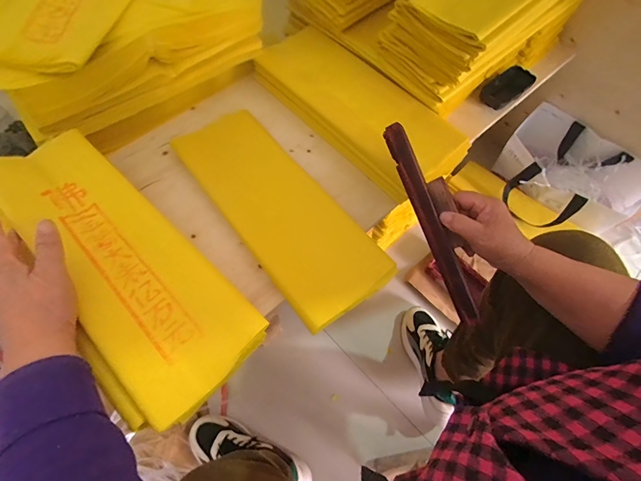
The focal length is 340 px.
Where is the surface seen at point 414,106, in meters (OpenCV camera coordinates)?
(0.148, -0.210, 0.538)

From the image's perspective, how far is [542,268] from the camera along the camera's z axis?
1.274 feet

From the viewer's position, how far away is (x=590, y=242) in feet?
1.48

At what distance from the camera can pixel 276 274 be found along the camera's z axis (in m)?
0.43

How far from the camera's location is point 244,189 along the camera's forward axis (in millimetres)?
489

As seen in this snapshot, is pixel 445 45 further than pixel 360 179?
No

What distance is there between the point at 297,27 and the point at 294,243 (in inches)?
18.56

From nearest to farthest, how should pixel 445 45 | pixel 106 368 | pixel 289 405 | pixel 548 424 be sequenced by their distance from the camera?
pixel 548 424 < pixel 106 368 < pixel 445 45 < pixel 289 405

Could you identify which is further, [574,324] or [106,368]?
[574,324]

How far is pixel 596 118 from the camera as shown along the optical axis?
0.81 metres

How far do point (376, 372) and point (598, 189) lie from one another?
762mm

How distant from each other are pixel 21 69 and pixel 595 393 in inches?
25.01

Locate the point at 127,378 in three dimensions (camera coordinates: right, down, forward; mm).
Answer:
(-170, 122, 303)

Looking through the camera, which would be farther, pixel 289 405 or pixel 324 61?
pixel 289 405

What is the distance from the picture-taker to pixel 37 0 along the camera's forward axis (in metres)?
0.43

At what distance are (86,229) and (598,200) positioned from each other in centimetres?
117.0

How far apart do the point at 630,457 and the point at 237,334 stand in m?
0.28

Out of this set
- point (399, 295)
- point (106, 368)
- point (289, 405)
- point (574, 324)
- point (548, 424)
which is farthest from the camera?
point (399, 295)

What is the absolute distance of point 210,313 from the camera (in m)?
0.34

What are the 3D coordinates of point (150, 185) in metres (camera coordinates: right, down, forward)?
(-0.263, -0.085, 0.530)

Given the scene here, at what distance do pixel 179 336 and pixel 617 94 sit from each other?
3.182 ft

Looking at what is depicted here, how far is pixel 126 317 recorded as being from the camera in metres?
0.33

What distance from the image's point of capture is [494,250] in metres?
0.40
